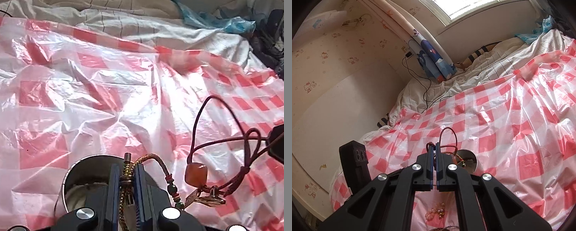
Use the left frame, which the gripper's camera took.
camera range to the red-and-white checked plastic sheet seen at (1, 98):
25.8 cm
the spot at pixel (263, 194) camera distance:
31.2 cm
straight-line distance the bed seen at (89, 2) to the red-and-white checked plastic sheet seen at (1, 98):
51.3 cm
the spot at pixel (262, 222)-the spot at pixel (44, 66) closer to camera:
the spot at pixel (262, 222)
